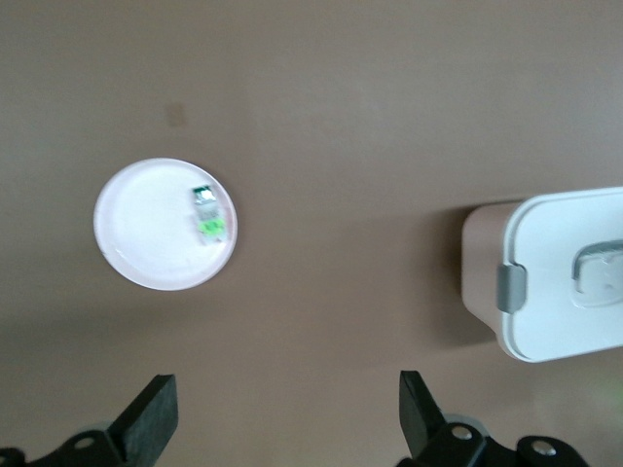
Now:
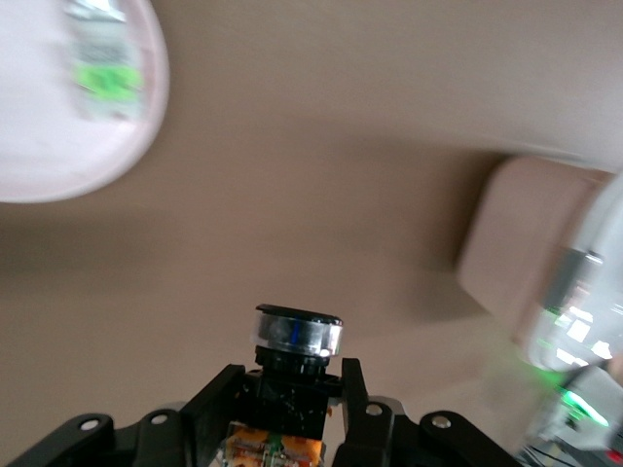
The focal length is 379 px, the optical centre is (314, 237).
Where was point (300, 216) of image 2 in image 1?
[326, 276]
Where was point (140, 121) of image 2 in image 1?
[228, 240]
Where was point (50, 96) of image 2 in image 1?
[189, 238]
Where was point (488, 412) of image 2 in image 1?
[573, 441]
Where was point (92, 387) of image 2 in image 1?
[221, 399]
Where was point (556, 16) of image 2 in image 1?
[471, 117]
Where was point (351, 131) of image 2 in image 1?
[346, 220]
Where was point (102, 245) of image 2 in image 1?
[217, 308]
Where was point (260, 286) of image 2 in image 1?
[311, 325]
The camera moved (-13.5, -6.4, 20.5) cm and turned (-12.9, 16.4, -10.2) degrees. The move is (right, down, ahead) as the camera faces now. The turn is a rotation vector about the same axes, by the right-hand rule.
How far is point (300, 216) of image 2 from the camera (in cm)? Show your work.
Same point in image 1: (326, 276)
Lens distortion: small
Corrected for the turn = (326, 276) rotated by (12.9, -16.4, 10.2) degrees = (216, 182)
Parallax in x = 216 - 300 = -84 px
Pixels from centre = 216 - 314 = -98 px
Depth = (focal length × move right - pixels from centre × move ahead) / parallax = (379 × (-13.5) - (-98) × 20.5) / (-84) = (-5116.5 - (-2009)) / (-84) = -3107.5 / (-84) = 37.0 cm
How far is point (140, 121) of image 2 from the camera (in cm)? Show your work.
Same point in image 1: (228, 240)
Lens distortion: small
Corrected for the turn = (228, 240) rotated by (12.9, -16.4, 10.2) degrees = (107, 120)
Parallax in x = 107 - 140 = -33 px
Pixels from centre = 107 - 314 = -207 px
Depth = (focal length × move right - pixels from centre × move ahead) / parallax = (379 × (-13.5) - (-207) × 20.5) / (-33) = (-5116.5 - (-4243.5)) / (-33) = -873 / (-33) = 26.5 cm
